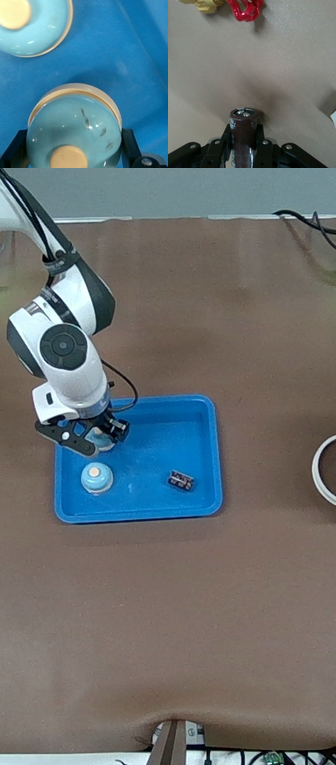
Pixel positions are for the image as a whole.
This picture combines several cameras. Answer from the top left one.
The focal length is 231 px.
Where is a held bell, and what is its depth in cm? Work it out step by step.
Position in the image: (75, 144)
Endpoints: (27, 138), (121, 138)
Size in pixels = 121 - 27 = 94 px
Physical size ≈ 5.5 cm
Distance from the camera = focal length · physical size / size in pixels = 231 · 5.5 / 94 = 13.5 cm
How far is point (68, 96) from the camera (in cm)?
13.6
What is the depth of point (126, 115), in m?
0.187
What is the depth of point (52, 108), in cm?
13.2
